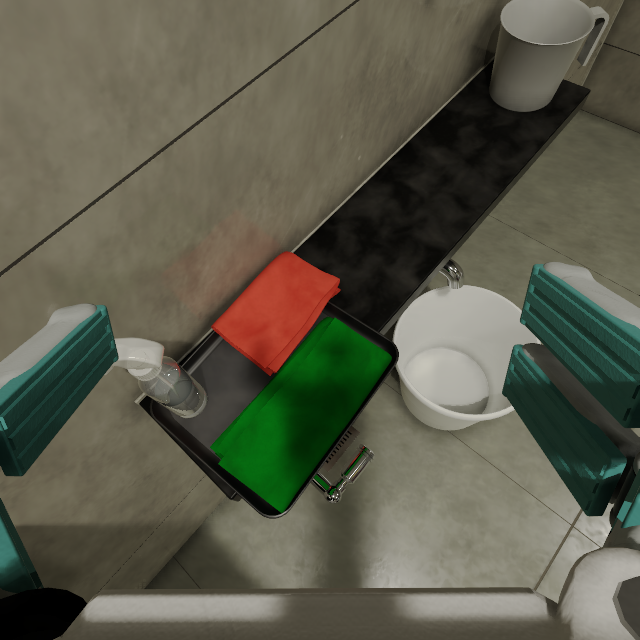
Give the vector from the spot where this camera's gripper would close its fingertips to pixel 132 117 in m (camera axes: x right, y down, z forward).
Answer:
(-0.139, -0.155, 0.194)

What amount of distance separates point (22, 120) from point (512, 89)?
26.55 inches

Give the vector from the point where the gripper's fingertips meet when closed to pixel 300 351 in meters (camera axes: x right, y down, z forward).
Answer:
(-0.022, 0.035, 0.394)

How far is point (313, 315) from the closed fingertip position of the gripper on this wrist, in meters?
0.422

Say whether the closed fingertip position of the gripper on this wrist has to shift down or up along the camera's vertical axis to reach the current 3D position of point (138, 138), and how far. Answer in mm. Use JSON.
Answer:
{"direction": "up", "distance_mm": 145}

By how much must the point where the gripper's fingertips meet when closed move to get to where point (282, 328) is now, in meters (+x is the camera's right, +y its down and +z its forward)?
(-0.046, 0.007, 0.421)

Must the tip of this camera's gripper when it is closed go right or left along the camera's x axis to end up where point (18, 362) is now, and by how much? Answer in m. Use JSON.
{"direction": "left", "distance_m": 0.066}

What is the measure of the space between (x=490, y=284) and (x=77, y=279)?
1.132 meters

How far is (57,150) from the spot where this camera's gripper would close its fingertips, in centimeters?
27.2

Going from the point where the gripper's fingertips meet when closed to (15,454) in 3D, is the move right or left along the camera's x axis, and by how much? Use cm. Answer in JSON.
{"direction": "left", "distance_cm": 6.1}

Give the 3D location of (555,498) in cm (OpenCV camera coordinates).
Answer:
(54.0, 40.9, 99.4)

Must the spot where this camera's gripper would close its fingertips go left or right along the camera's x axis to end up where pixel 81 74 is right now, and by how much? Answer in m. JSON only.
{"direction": "left", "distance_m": 0.154}

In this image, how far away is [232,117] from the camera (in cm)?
39.8

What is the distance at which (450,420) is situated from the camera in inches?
36.33

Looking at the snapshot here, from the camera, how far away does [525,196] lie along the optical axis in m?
1.388

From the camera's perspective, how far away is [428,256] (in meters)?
0.598

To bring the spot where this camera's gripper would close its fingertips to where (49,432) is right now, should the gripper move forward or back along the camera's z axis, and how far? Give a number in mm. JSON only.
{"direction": "back", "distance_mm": 32}

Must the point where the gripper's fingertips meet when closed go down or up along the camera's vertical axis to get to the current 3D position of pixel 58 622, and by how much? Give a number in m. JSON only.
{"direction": "down", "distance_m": 0.030}

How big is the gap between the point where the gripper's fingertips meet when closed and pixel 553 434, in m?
0.069

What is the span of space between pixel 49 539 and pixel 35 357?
0.617m
